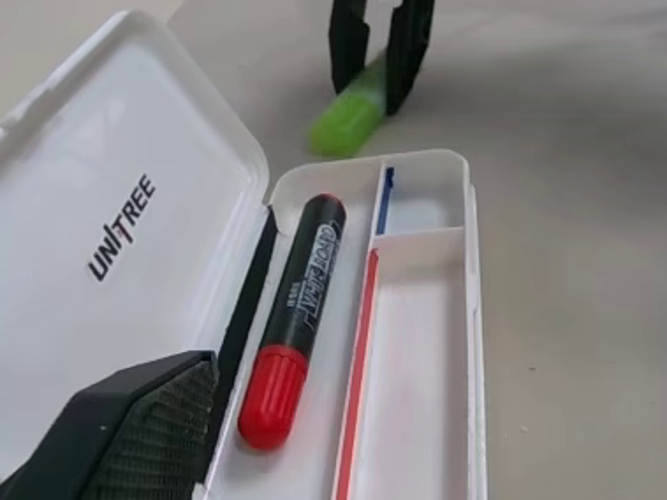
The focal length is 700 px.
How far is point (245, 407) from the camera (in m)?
0.20
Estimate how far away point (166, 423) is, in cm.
8.3
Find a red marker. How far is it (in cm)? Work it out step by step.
Pixel: (289, 323)
Edge pixels: (270, 316), (317, 330)
Apparent size = √((317 − 270)² + (330 − 316)²) = 49 px
True size ≈ 1.5 cm
Distance from the camera = focal length × true size ÷ apparent size = 700 × 1.5 ÷ 49 = 21.4 cm
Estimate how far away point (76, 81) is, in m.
0.19
